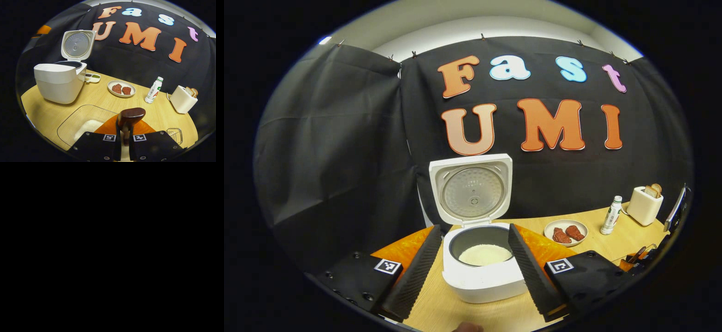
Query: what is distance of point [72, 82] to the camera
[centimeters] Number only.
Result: 26.0
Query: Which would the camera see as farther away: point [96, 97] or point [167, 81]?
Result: point [167, 81]
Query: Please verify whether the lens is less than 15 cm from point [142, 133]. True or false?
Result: True
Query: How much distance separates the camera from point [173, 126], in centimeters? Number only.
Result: 19.1
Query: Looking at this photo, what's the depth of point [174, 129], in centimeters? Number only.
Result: 17.0
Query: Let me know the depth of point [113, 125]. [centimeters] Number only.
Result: 9.2
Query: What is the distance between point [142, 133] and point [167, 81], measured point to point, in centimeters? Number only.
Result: 79.8
